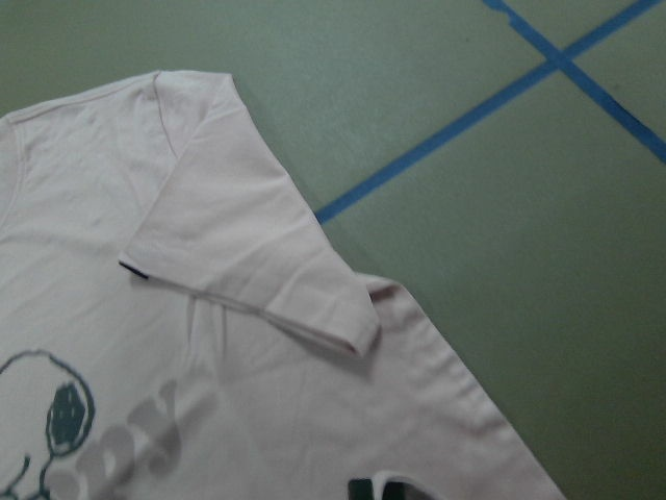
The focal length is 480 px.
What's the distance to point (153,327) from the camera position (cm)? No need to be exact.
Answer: 30 cm.
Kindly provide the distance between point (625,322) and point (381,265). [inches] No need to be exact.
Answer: 5 in.
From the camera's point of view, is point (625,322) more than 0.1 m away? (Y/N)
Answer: Y.
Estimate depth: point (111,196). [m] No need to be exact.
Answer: 0.34 m.
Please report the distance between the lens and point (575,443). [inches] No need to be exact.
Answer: 9 in.
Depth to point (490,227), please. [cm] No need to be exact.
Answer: 28 cm.
